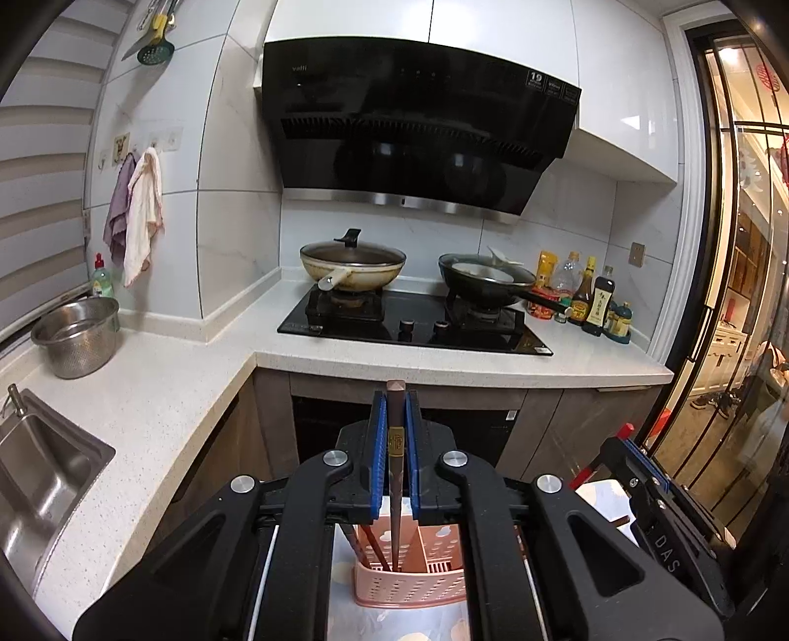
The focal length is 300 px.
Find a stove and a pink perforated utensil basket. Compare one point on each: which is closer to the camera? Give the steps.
Stove: at (371, 317), depth ~ 87.0 cm
Pink perforated utensil basket: at (428, 579), depth ~ 18.7 cm
Compare the depths: 18.7 < 87.0
Closer to the camera: pink perforated utensil basket
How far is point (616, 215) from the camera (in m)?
1.066
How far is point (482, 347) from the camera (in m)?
0.784
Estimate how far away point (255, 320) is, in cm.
78.0
